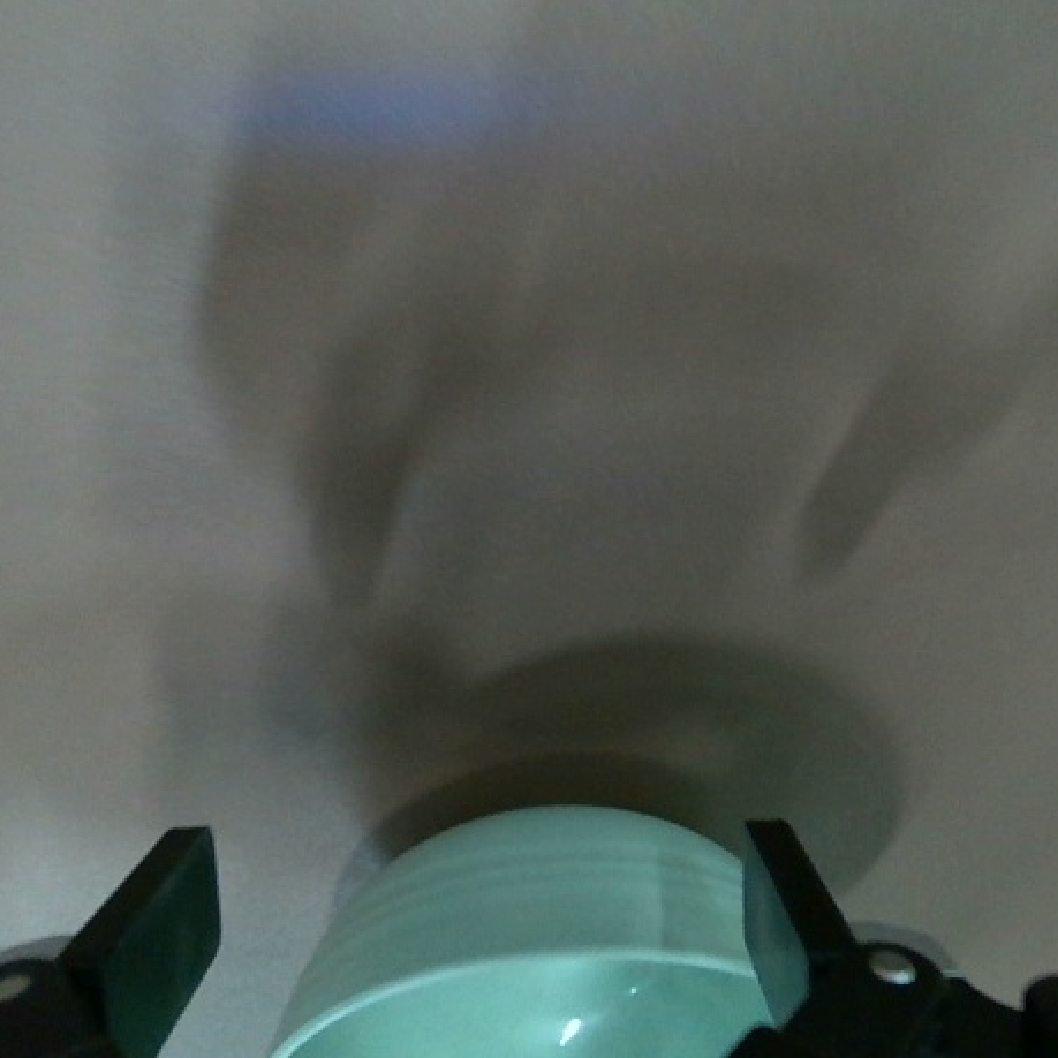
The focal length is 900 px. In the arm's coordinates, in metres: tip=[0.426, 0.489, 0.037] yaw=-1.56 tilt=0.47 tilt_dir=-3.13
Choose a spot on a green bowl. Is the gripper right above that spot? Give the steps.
Green bowl: pixel (529, 932)
Spot straight below the gripper: (491, 671)
Offset right in the image ≈ 0.009 m
Offset up in the image ≈ -0.010 m
Image right, in the arm's axes = (cos(yaw), sin(yaw)) = (cos(-1.56), sin(-1.56)) = (0.011, -1.000)
Image up, in the arm's axes = (-sin(yaw), cos(yaw)) = (1.000, 0.011)
Move = offset right × image right + offset up × image up = 0.009 × (0.011, -1.000) + (-0.010) × (1.000, 0.011) = (-0.010, -0.009) m
New position = tip + move = (0.426, 0.489) + (-0.010, -0.009) = (0.416, 0.480) m
Length of the move = √((-0.010)² + (-0.009)²) = 0.013 m
Lined up (within 0.02 m)? 0.013 < 0.02, so yes
